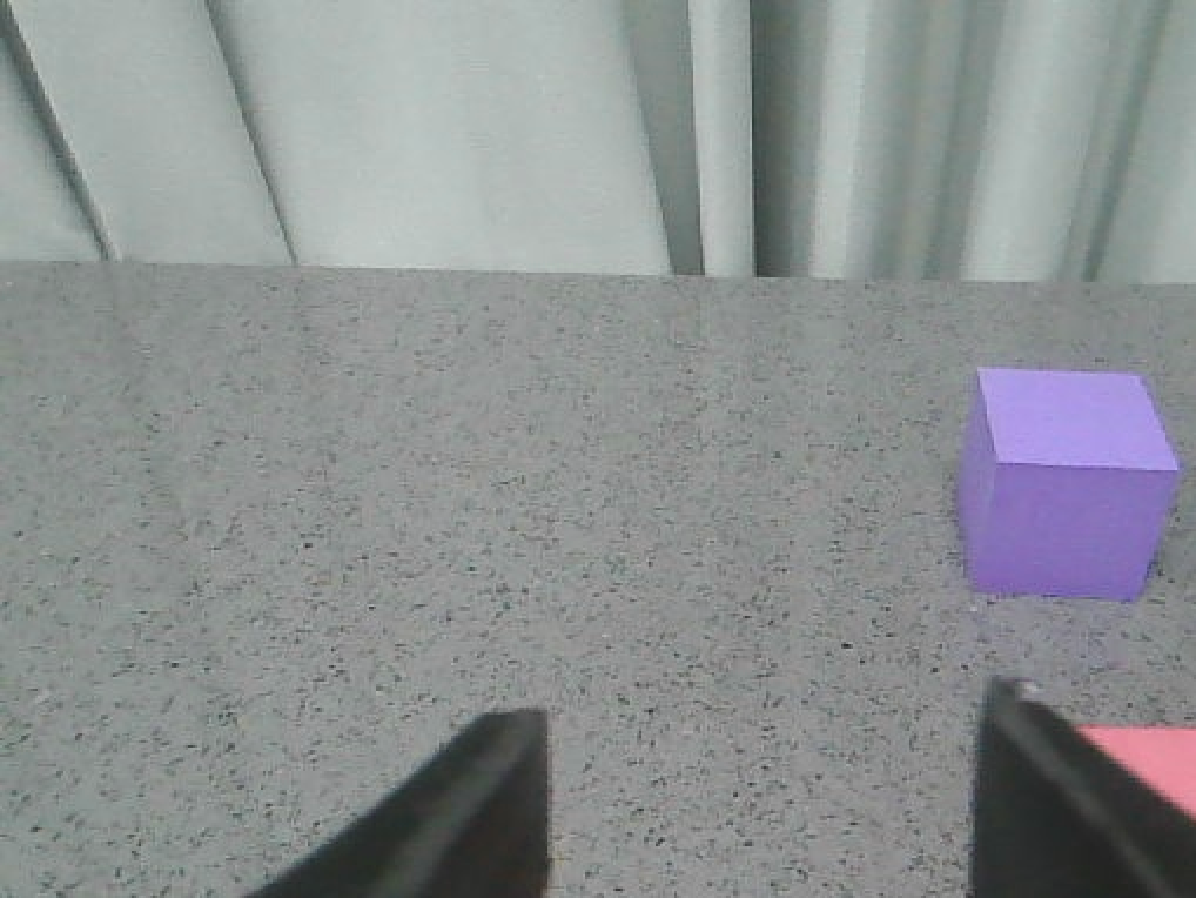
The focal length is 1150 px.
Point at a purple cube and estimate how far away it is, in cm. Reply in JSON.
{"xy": [1067, 459], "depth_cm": 38.8}
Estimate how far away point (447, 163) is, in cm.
57.9
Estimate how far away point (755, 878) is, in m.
0.327
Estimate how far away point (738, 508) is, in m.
0.459
